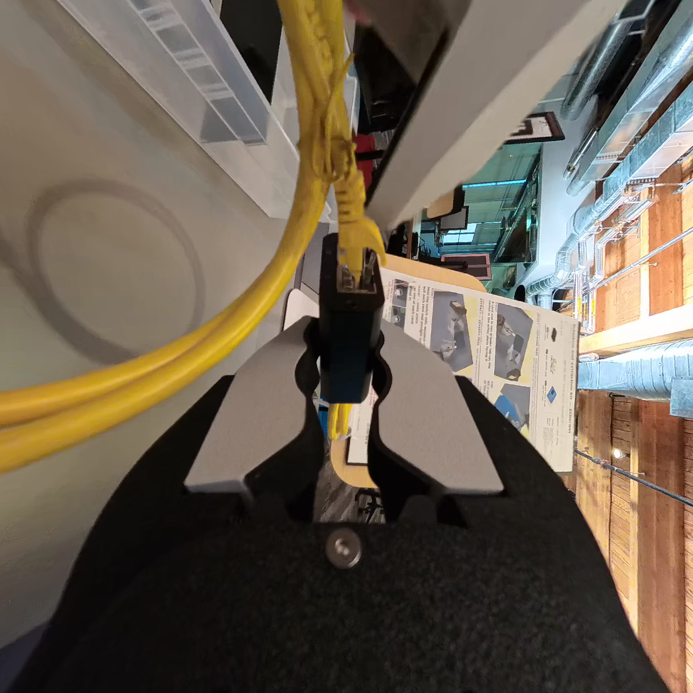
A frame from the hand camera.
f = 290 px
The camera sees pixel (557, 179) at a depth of 4904 mm.
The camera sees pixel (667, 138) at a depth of 2709 mm.
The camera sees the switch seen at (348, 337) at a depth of 96 mm.
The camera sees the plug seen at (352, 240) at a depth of 85 mm.
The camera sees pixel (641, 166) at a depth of 3069 mm.
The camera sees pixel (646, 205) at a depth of 3274 mm.
